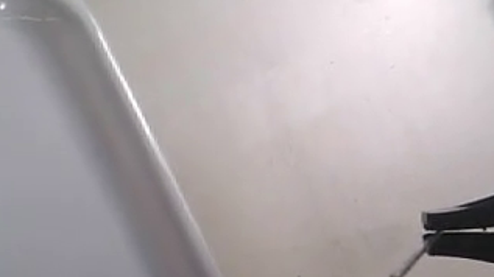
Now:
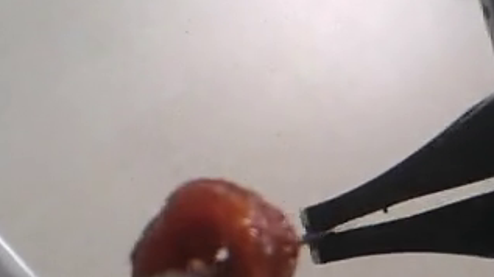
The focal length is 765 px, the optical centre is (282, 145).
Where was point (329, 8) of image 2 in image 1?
[441, 67]
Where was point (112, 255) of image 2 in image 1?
[253, 240]
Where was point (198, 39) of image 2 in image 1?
[340, 71]
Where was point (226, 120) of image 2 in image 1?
[351, 145]
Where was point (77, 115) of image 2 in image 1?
[245, 115]
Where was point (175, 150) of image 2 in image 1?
[310, 161]
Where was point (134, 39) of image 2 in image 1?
[295, 61]
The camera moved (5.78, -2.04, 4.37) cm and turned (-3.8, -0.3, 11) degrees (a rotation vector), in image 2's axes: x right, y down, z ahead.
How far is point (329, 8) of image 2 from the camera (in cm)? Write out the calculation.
Match in image 1: (441, 67)
Lens distortion: small
Corrected for the turn = (441, 67) rotated by (3.8, 0.3, -11) degrees = (424, -14)
Shift in x = 424 - 329 = 95 px
Pixels from centre = 424 - 282 = 142 px
Depth = (focal length × move right - pixels from centre × move ahead) / shift = (765 × 5.78 - 142 × 4.37) / 95 = (4421.7 - 620.54) / 95 = 3801.16 / 95 = 40.0 cm
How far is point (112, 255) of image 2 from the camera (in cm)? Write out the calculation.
Match in image 1: (253, 240)
Lens distortion: small
Corrected for the turn = (253, 240) rotated by (3.8, 0.3, -11) degrees = (271, 192)
Shift in x = 271 - 112 = 159 px
Pixels from centre = 271 - 282 = -11 px
Depth = (focal length × move right - pixels from centre × move ahead) / shift = (765 × 5.78 - (-11) × 4.37) / 159 = (4421.7 - (-48.07)) / 159 = 4469.77 / 159 = 28.1 cm
